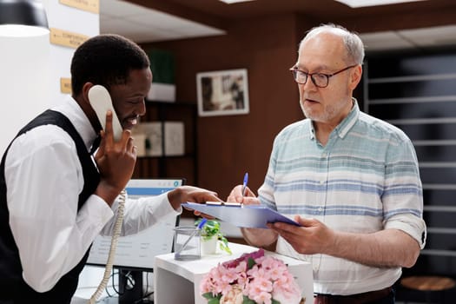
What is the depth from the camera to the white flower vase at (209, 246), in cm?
207.6
